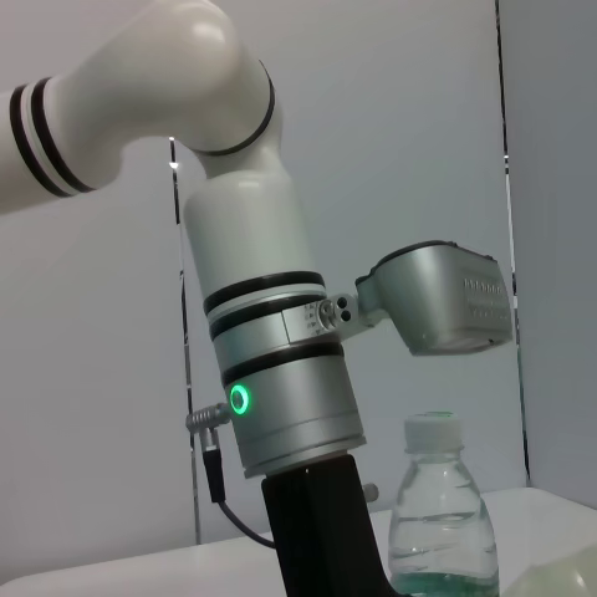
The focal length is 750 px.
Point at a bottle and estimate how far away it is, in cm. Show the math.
Pixel: (443, 522)
Edges: (394, 504), (485, 504)
Size in the image = 485 - 394 = 91 px
Physical size ≈ 5.1 cm
Depth = focal length · physical size / size in the image = 750 · 5.1 / 91 = 42.0 cm
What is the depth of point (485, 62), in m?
0.972
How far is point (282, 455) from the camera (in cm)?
33.6
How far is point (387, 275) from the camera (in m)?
0.353
